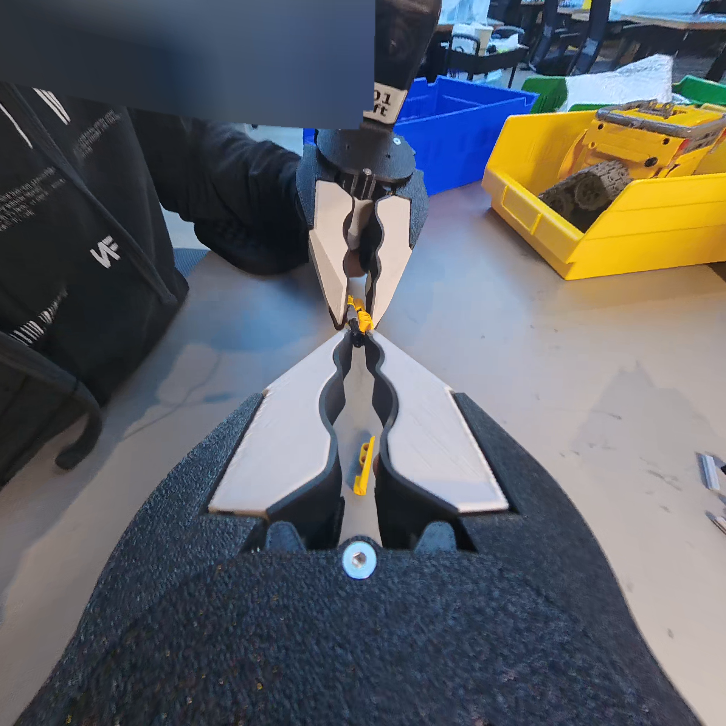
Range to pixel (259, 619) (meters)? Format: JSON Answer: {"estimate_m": 0.045}
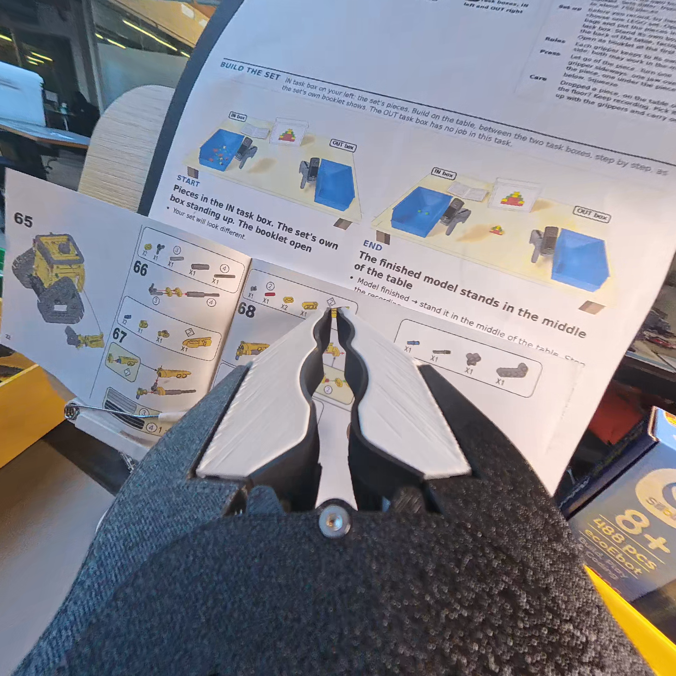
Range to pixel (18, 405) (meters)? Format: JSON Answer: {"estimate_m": 0.286}
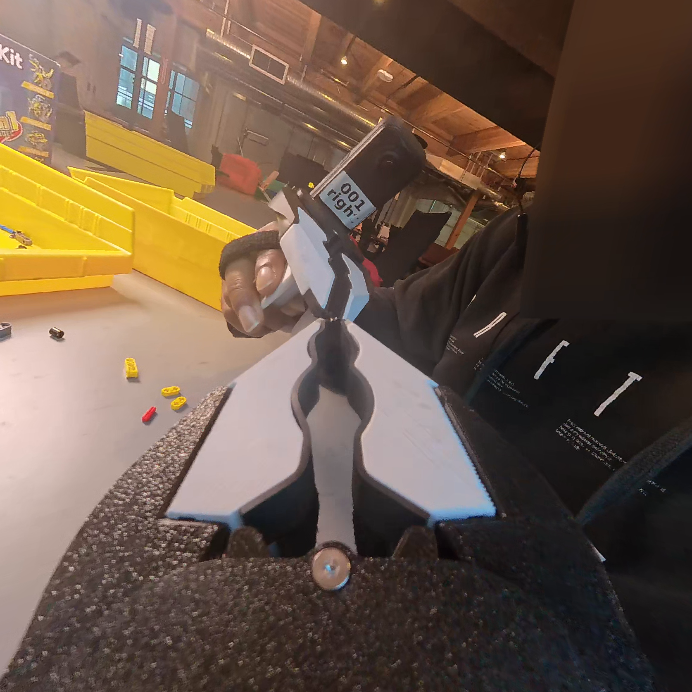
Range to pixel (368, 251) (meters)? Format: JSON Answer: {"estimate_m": 4.680}
